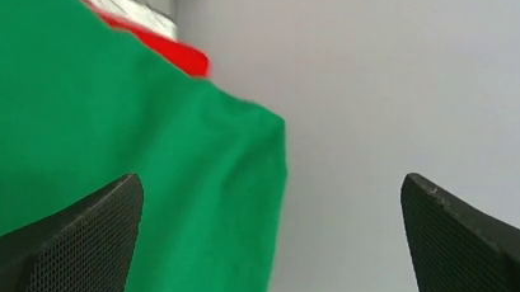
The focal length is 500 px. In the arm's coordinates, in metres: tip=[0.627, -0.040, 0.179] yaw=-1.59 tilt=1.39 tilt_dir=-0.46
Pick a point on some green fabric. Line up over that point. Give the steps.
Green fabric: pixel (13, 104)
Going straight down, the gripper lands at: (64, 191)
Error right in the picture ≈ -0.026 m
Error up in the picture ≈ 0.027 m
Picture right, in the arm's axes = (cos(yaw), sin(yaw)) = (cos(-1.59), sin(-1.59)) = (-0.019, -1.000)
Picture up, in the arm's axes = (-sin(yaw), cos(yaw)) = (1.000, -0.019)
Move = error right · picture right + error up · picture up = -0.026 · (-0.019, -1.000) + 0.027 · (1.000, -0.019) = (0.027, 0.025) m
Target = tip + move = (0.627, -0.040) + (0.027, 0.025) = (0.654, -0.015) m
Distance to move = √(0.027² + 0.025²) = 0.037 m
Lined up before moving (within 0.02 m)? 0.037 ≥ 0.02, so no
